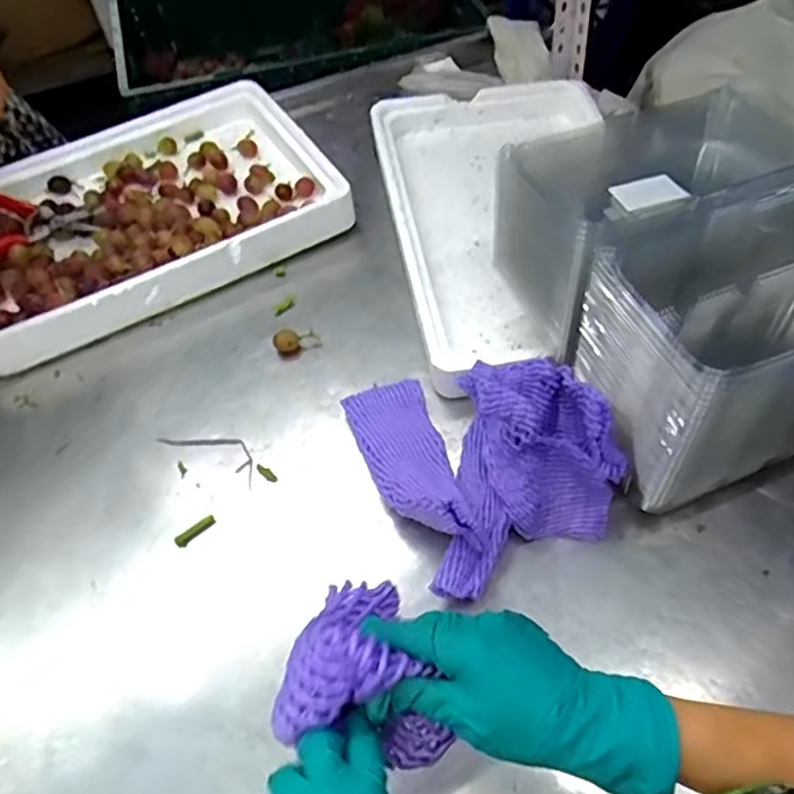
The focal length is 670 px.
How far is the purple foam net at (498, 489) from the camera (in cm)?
59.4
